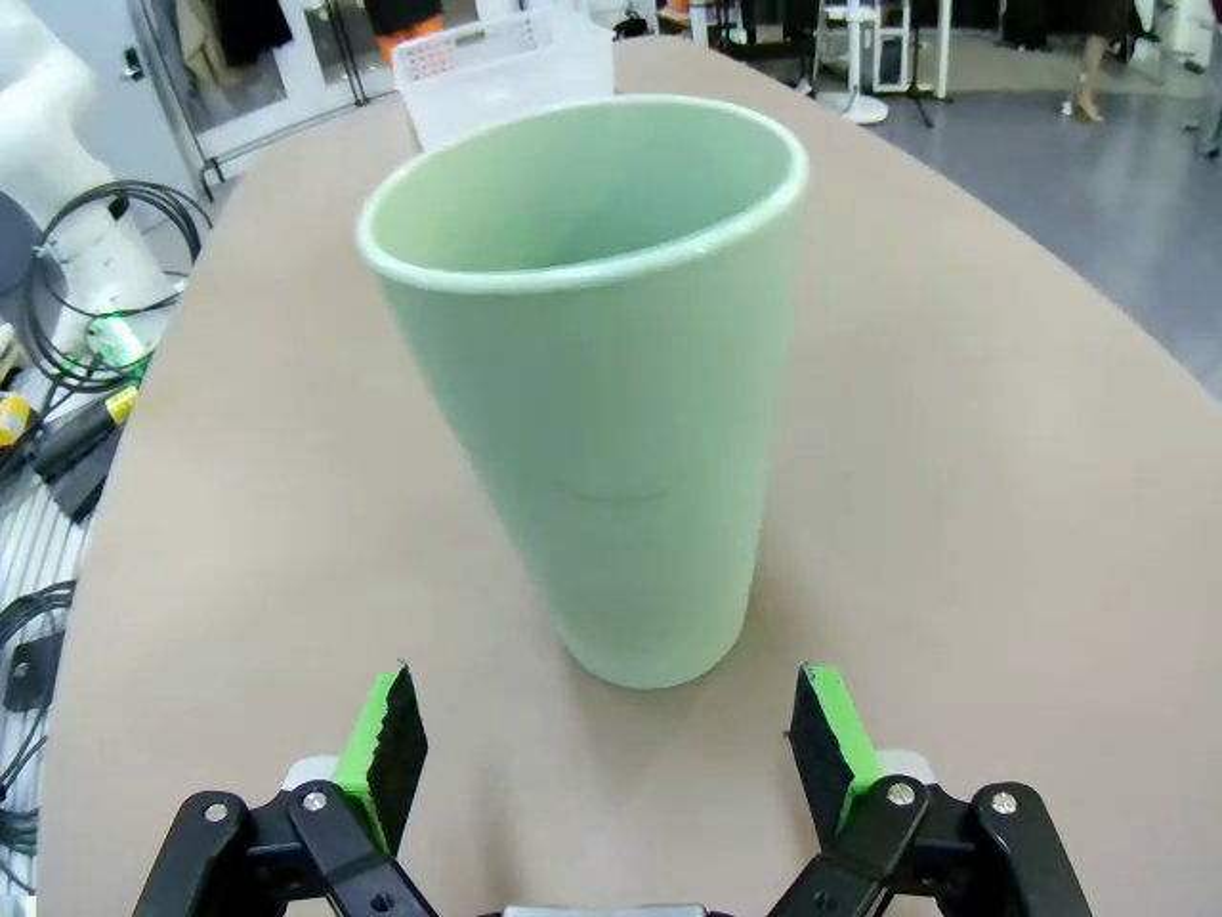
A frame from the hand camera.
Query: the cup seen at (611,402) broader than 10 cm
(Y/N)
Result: N.
